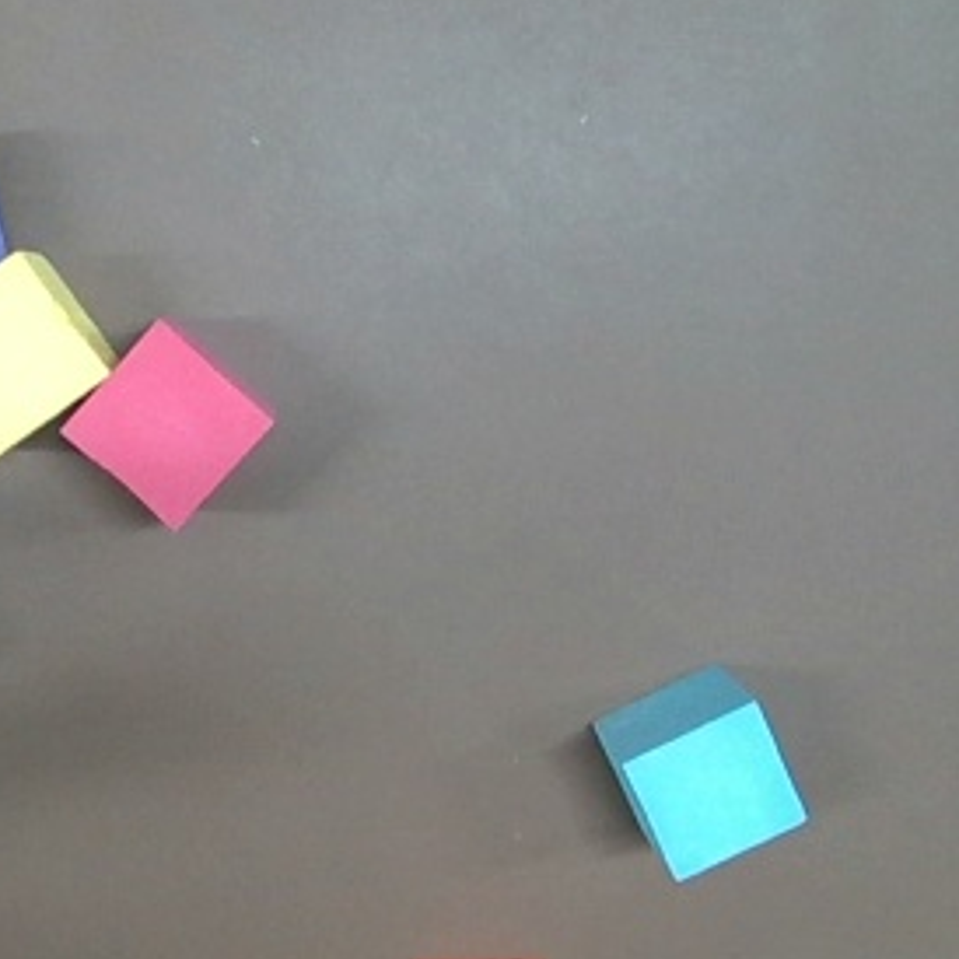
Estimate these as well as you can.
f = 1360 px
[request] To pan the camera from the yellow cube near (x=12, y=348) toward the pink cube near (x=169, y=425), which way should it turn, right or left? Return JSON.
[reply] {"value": "right"}
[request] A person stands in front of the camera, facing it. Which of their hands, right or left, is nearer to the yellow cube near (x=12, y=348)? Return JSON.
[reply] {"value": "right"}
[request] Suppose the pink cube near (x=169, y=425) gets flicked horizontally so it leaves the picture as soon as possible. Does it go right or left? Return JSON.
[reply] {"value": "left"}
